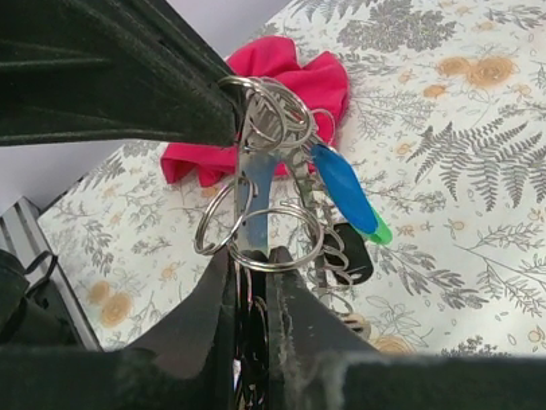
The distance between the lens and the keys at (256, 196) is 0.134 meters.
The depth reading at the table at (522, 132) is 0.465 meters.
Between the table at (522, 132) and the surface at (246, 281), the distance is 0.423 meters.
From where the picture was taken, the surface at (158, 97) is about 0.132 meters away.
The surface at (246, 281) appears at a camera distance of 0.116 meters.
